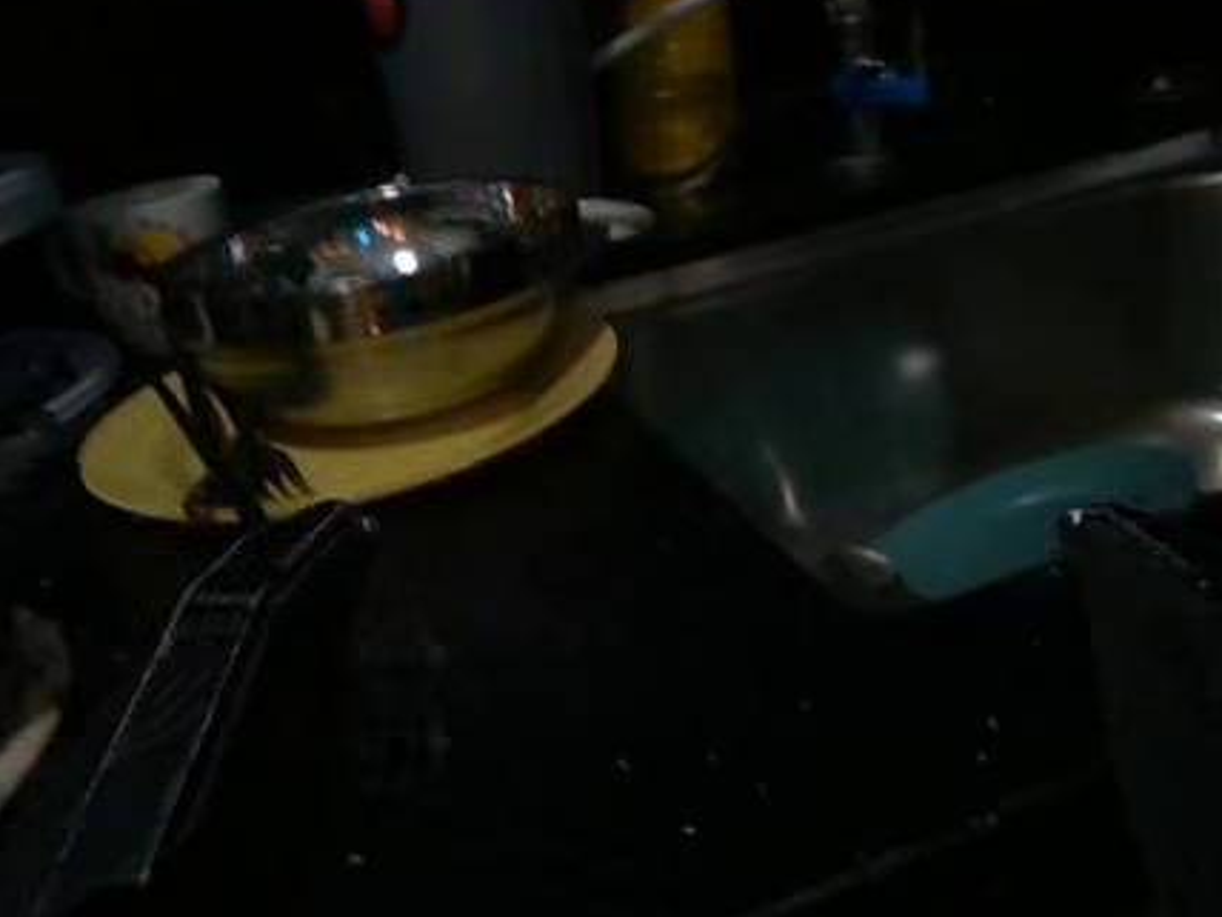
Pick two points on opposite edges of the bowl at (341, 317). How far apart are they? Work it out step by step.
True span ~ 14.4 cm
Edge pixels: (199, 357), (573, 253)
Apparent span = sqrt((573 - 199)**2 + (357 - 253)**2) = 388 px
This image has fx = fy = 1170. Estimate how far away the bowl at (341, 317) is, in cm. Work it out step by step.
Distance = focal length * true span / apparent span = 1170 * 14.4 / 388 = 43.4 cm
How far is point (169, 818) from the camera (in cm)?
6.6
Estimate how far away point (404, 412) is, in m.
0.43
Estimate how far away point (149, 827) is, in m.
0.07
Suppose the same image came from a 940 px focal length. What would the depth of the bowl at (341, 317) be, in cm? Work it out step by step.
Distance = focal length * true span / apparent span = 940 * 14.4 / 388 = 34.9 cm
